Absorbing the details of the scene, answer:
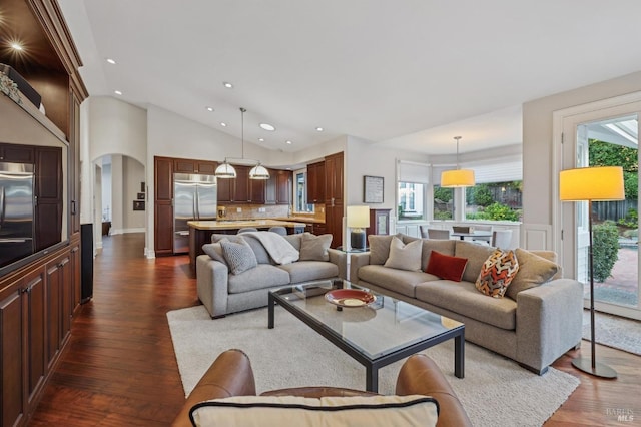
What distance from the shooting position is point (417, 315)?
2322mm

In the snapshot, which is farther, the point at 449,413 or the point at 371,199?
the point at 371,199

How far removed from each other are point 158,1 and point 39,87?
62.0 inches

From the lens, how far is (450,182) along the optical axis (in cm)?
547

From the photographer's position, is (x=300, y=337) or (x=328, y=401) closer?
(x=328, y=401)

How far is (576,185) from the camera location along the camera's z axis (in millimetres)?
2279

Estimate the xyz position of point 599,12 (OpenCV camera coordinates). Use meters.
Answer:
(2.27, -1.64, 2.43)

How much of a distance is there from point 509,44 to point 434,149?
4248 mm

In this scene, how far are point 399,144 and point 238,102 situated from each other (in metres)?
3.42

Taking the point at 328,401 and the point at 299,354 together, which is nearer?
the point at 328,401

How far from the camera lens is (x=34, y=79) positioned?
247 centimetres

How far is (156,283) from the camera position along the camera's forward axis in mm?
4633

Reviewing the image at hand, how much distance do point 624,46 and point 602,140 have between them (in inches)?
41.6

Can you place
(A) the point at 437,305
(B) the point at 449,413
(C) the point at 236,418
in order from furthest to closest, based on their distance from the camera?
(A) the point at 437,305
(B) the point at 449,413
(C) the point at 236,418

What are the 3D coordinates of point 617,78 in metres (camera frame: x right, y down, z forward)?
(3.16, -1.43, 3.18)

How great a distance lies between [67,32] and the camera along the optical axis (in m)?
2.30

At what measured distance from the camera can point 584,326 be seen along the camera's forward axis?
3.01 metres

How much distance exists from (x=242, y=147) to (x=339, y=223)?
345 centimetres

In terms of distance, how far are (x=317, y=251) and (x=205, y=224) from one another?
2.30 m

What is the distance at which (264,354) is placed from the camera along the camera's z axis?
242 cm

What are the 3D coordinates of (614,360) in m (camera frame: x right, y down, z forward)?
(2.32, 1.16, 2.35)

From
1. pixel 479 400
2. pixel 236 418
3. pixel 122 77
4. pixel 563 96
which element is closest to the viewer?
pixel 236 418

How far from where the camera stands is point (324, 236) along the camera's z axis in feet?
14.2
